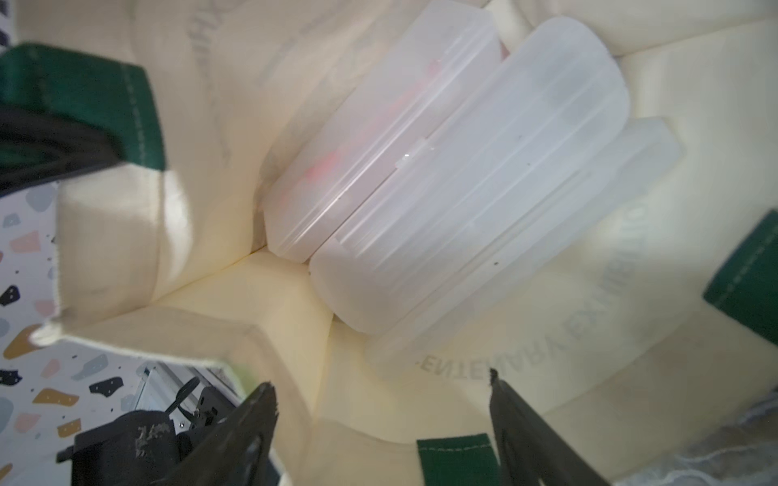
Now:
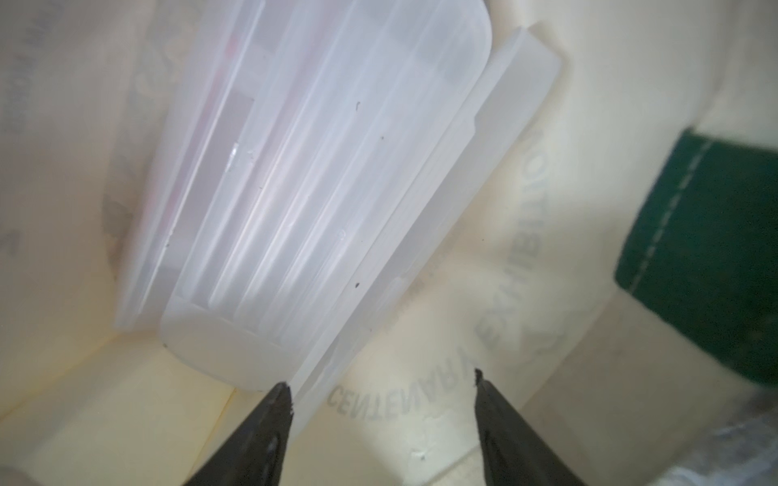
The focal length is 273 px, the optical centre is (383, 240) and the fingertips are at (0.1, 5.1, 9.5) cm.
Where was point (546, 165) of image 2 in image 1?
[646, 216]
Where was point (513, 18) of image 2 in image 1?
[639, 109]
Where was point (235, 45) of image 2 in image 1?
[437, 70]
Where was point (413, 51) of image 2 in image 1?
[559, 110]
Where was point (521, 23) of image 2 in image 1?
[643, 115]
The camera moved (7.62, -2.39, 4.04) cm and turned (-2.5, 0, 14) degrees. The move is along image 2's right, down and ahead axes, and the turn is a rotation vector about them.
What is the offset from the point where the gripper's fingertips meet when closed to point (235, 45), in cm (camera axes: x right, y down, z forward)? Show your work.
In image 1: (437, 70)
Lens distortion: small
With the camera's turn undone = (437, 70) rotated by (2.5, 0, -14) degrees = (393, 45)
Disparity in x = 393 − 235 = 158 px
Pixels from centre = 393 − 383 = 10 px
Depth = (focal length × move right − pixels from centre × move ahead) / disparity = (273 × 7.62 − 10 × 4.04) / 158 = (2080.26 − 40.4) / 158 = 2039.86 / 158 = 12.9 cm
Right of the camera ≈ -7.0 cm
Down from the camera ≈ -8.6 cm
From the fingertips = (right, down, depth) − fingertips = (-7.0, -8.6, 12.9) − (0.1, 5.1, 9.5) = (-7.1, -13.7, 3.4) cm
Would the fingertips close on that exact spot? no
